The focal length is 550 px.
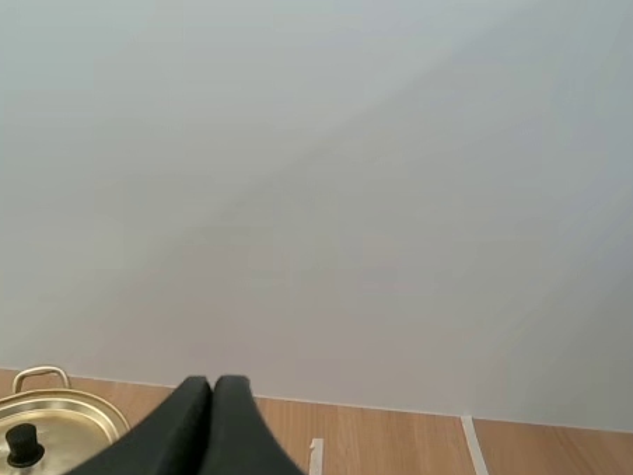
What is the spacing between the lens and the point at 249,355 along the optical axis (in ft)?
1.995

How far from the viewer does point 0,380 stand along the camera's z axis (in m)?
0.620

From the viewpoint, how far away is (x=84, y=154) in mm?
528

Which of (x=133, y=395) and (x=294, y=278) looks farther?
(x=133, y=395)

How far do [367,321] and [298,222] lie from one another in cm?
13.2

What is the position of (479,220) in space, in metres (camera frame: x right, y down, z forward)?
(0.155, -0.016, 0.534)

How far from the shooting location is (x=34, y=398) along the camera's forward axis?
483 millimetres

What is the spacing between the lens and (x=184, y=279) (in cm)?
57.8

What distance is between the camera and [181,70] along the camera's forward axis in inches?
19.33

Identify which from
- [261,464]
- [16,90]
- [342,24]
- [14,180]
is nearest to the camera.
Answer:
[261,464]

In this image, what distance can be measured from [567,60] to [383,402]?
39.0 cm

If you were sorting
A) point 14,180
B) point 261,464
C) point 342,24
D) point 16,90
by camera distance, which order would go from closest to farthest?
point 261,464 < point 342,24 < point 16,90 < point 14,180

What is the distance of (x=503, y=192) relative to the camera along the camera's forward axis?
52.2 cm

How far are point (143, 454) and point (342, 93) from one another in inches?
17.79

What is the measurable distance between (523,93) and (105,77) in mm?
375

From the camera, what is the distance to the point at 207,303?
0.588 meters

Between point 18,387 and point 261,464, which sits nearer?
point 261,464

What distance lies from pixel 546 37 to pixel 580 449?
0.414 metres

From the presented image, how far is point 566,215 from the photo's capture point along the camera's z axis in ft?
1.728

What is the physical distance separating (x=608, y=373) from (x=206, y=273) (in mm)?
436

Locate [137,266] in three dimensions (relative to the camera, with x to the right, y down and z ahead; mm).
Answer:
(-193, 32, 576)

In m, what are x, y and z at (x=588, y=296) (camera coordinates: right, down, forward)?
(0.269, 0.059, 0.558)

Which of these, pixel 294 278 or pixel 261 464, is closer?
pixel 261 464
